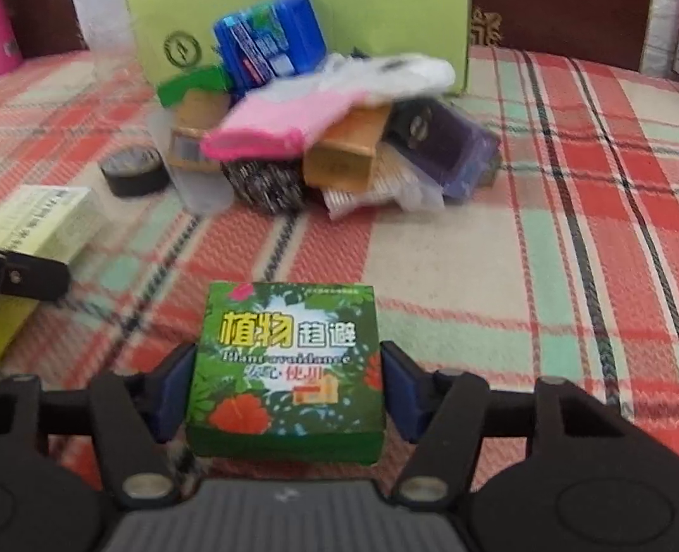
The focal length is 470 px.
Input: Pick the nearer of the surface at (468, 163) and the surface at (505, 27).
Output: surface at (468, 163)
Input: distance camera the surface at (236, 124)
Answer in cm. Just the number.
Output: 21.7
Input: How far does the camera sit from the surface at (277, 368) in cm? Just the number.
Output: 12.7
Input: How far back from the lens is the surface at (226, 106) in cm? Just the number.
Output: 27.6
